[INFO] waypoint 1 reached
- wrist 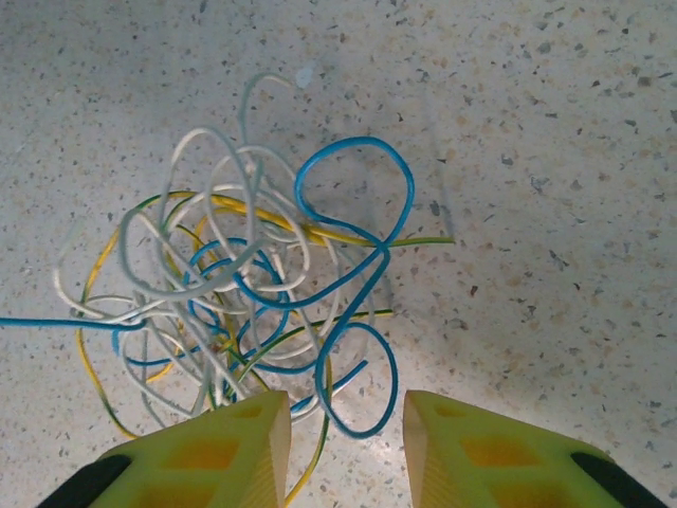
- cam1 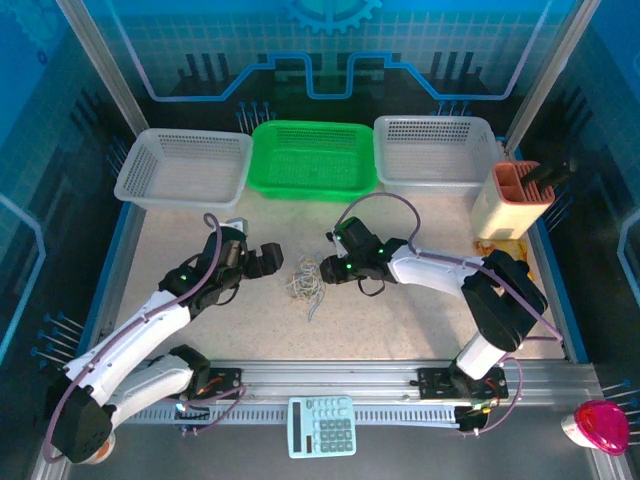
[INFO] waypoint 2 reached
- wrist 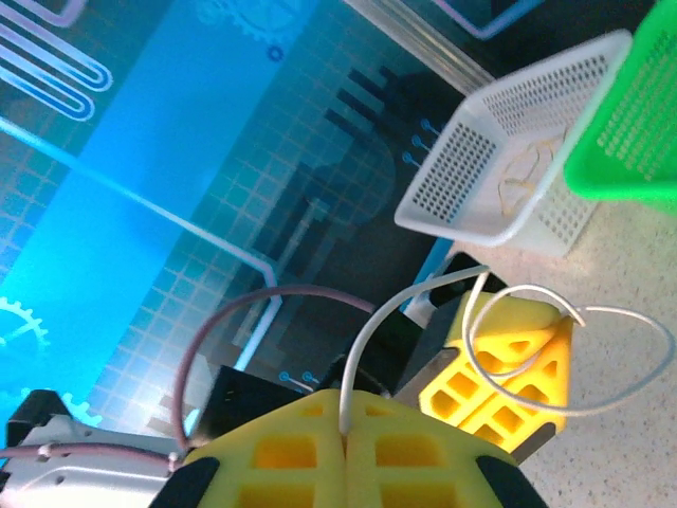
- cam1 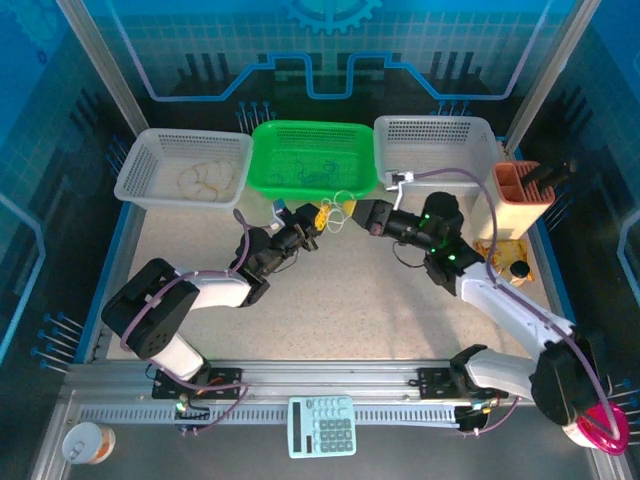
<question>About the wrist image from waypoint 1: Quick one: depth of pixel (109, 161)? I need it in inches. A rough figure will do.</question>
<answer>Approximately 8 in</answer>
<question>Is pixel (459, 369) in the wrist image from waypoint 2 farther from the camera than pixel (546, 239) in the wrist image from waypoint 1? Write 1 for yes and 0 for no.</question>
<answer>1</answer>
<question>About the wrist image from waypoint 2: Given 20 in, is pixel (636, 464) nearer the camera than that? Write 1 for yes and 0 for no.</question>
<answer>1</answer>
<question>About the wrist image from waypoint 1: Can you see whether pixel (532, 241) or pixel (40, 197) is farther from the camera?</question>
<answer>Pixel (40, 197)</answer>
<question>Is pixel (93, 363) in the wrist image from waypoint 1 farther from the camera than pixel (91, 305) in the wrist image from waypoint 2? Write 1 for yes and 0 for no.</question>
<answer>0</answer>
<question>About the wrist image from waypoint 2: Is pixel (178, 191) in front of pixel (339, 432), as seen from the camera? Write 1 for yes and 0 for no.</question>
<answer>0</answer>
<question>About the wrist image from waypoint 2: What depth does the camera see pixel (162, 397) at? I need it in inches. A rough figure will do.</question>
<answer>Approximately 28 in</answer>
